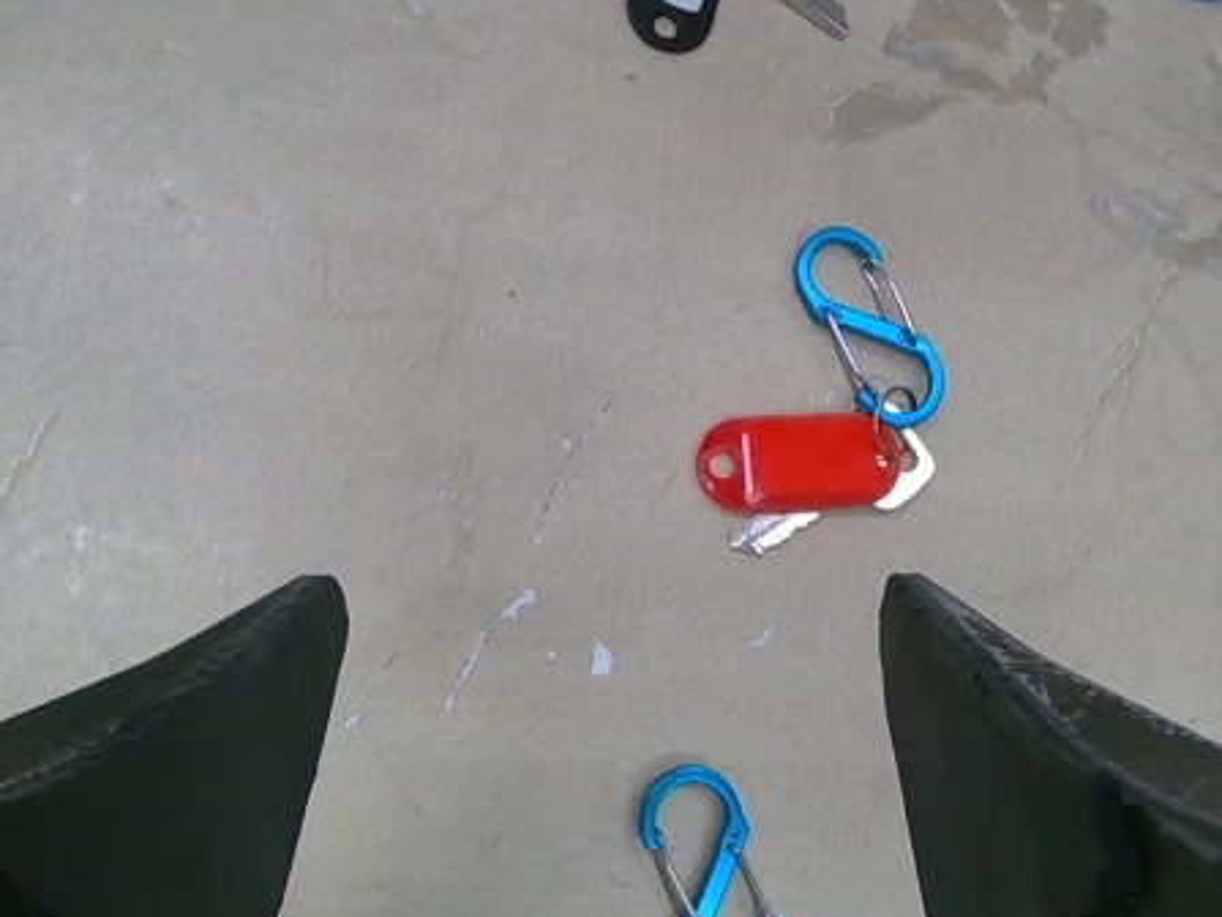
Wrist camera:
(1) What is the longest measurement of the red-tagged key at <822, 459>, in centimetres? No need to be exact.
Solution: Judging from the image, the red-tagged key at <822, 459> is about 5 centimetres long.
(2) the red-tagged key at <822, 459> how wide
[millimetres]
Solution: The red-tagged key at <822, 459> has a width of 21 millimetres.
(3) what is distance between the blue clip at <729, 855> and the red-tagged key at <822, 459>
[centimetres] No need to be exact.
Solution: The distance from the blue clip at <729, 855> to the red-tagged key at <822, 459> is 9 centimetres.
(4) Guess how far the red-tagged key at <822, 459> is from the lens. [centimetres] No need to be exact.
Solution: Along the camera's viewing axis, the red-tagged key at <822, 459> is 25 centimetres out.
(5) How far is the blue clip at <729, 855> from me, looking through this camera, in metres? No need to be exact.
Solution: The distance between the lens and the blue clip at <729, 855> is 0.23 metres.
